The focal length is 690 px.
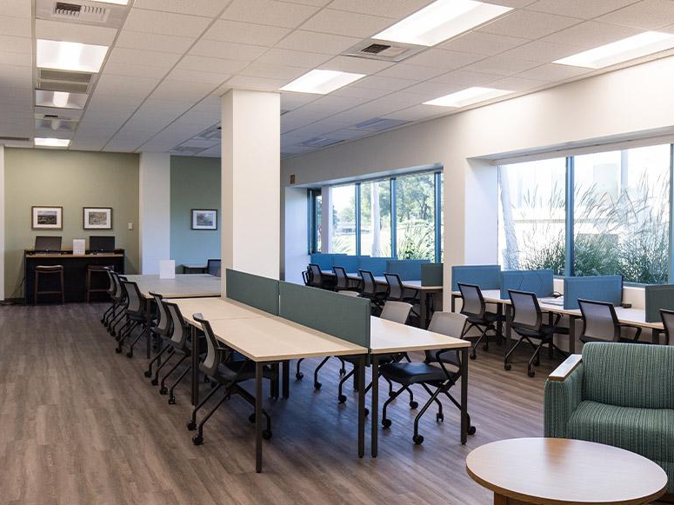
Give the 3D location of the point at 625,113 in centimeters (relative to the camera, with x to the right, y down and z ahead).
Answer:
(260, -126, 612)

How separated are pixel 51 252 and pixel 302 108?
678 cm

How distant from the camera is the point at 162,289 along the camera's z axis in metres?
8.01

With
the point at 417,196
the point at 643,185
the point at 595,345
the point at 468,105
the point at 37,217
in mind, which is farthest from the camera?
the point at 37,217

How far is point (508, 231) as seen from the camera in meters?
8.71

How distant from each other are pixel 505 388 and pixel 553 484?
11.0 ft

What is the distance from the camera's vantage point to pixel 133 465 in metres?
4.04

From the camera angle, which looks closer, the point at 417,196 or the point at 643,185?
the point at 643,185

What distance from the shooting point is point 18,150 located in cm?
1300

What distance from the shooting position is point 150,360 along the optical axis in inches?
278

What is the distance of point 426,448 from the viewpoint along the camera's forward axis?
4.26 metres

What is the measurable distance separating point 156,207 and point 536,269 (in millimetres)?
7852

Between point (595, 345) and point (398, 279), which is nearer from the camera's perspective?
point (595, 345)

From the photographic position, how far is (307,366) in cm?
701

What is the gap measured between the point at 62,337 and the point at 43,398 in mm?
3293

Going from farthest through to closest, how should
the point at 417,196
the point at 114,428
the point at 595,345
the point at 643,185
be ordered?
the point at 417,196
the point at 643,185
the point at 114,428
the point at 595,345

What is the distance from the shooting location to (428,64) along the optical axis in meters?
6.07

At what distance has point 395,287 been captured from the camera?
9.50 metres

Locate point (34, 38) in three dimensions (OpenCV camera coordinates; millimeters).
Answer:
(-2284, -1617, 5384)

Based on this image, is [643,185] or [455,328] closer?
[455,328]

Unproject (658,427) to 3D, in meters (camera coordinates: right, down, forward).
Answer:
(1.58, 0.86, 3.30)

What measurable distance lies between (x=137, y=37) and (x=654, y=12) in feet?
12.0

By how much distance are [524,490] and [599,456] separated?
57 cm
